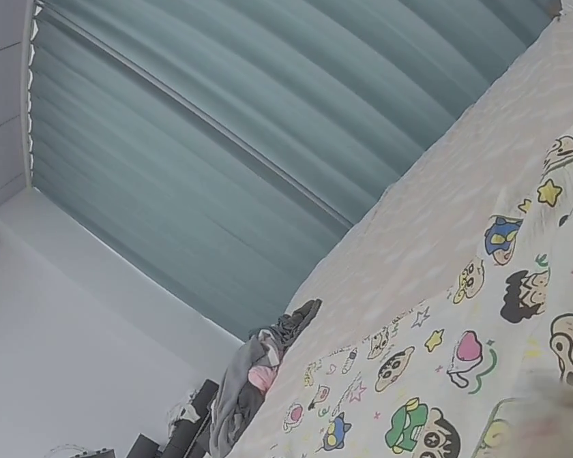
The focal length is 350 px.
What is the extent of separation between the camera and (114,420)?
2.36 m

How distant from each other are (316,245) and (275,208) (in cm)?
31.0

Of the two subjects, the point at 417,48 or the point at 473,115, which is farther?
the point at 417,48

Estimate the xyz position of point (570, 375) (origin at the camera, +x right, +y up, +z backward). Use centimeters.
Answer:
(14.0, -6.7, -12.7)

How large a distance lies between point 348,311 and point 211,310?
7.796 feet

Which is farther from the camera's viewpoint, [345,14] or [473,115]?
[345,14]

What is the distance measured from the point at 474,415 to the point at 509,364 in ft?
0.13

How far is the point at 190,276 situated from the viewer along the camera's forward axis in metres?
2.71

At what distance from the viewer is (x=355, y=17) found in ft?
4.48

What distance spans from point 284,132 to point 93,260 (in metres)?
2.05

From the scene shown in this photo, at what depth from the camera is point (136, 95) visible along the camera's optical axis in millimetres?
2026

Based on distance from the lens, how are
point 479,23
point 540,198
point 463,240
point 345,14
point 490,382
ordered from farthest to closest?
point 345,14, point 479,23, point 463,240, point 540,198, point 490,382

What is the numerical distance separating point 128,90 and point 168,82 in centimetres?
31.7

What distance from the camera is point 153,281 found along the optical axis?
296.2cm

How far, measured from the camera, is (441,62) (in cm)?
130.0

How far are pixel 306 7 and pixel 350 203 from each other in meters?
0.93

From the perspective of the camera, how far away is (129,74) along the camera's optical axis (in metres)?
1.97

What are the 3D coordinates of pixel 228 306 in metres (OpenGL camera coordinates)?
(-0.453, -0.576, -2.716)

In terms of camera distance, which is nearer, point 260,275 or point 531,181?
point 531,181

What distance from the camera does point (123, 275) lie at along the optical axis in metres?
2.90

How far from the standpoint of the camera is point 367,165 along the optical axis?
1.67 m

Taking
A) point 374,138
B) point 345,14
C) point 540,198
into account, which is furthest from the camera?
point 374,138

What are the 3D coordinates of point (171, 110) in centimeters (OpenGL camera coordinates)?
(-63.5, 65.5, -198.1)
